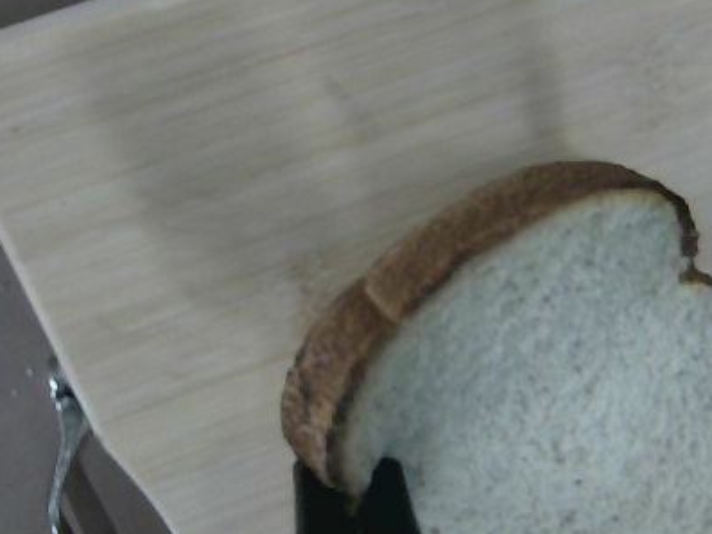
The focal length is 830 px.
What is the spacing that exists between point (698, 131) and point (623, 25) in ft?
0.100

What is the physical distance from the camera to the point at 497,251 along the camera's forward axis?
0.481 feet

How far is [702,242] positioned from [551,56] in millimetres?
60

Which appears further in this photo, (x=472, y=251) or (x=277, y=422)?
(x=277, y=422)

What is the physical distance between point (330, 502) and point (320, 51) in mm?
76

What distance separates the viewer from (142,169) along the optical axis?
0.454ft

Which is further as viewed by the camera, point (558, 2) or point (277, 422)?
point (277, 422)

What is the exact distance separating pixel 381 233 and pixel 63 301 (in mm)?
59

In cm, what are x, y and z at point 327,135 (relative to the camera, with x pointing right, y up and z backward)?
(-0.5, 2.3, -14.6)

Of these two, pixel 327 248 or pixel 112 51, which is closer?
pixel 112 51

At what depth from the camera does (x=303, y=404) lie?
5.94 inches

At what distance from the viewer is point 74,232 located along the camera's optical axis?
13.9 cm

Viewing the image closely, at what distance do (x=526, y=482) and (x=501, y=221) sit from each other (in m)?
0.053

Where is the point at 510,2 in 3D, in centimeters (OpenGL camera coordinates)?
(2.7, 4.6, -14.5)

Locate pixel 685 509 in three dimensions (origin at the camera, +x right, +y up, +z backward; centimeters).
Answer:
(6.9, -5.1, -18.6)

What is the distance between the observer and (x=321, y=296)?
161 mm

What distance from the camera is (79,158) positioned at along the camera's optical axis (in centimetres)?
13.4

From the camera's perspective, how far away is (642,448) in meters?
0.174

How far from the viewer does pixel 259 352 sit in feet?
0.532

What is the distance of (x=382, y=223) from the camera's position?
15.7cm
